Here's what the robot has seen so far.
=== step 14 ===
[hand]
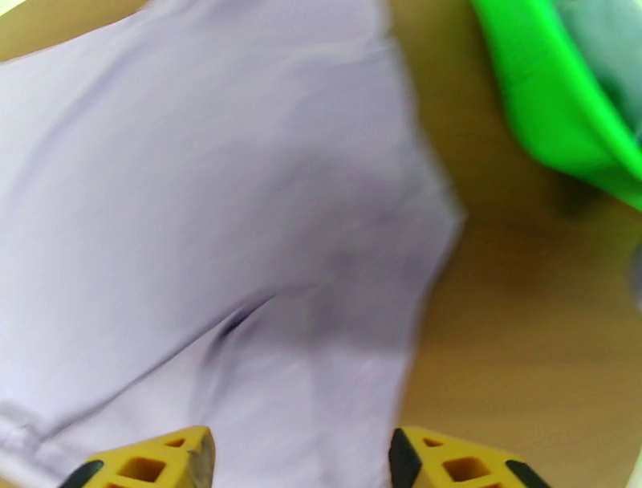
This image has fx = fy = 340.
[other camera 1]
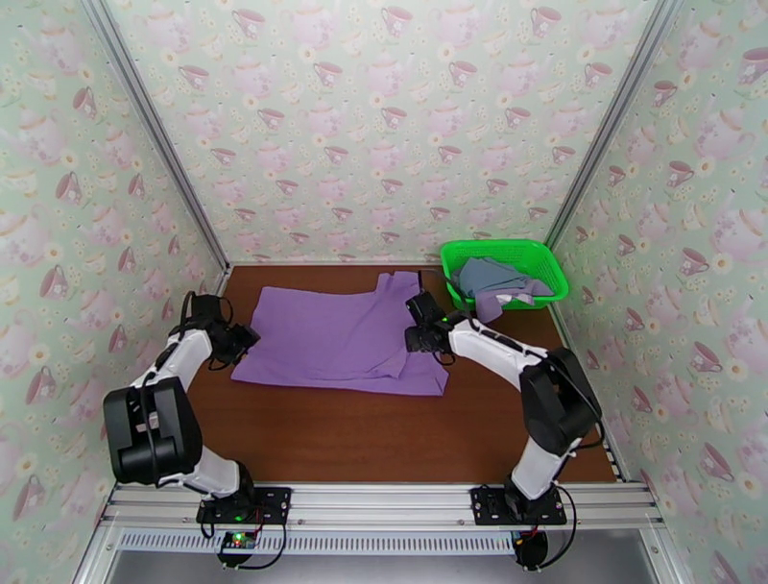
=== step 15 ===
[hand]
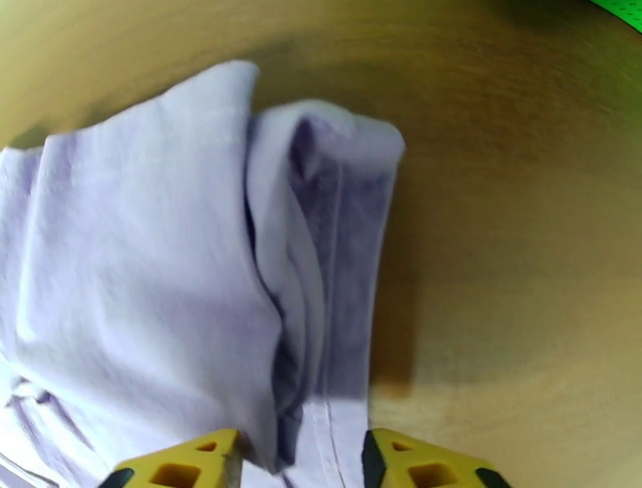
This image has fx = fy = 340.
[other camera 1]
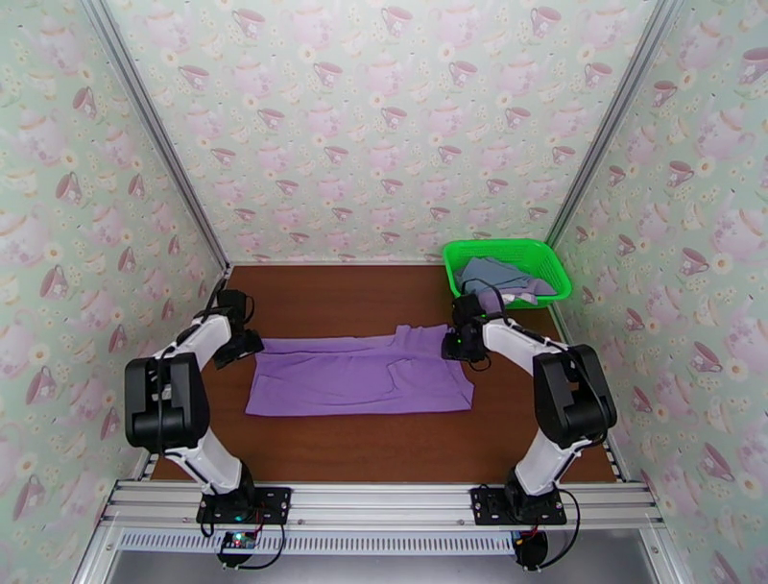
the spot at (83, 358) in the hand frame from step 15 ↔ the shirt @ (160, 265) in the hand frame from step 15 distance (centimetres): 5.9
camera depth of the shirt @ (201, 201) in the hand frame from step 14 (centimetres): 16.5
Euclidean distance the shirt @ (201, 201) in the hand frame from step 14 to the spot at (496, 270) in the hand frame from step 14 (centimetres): 16.7
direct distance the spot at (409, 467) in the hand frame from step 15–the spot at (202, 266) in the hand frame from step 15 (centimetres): 7.7
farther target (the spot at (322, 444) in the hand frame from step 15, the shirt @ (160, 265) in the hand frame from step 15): spot at (322, 444) in the hand frame from step 15
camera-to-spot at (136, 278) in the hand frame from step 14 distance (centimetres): 15.9
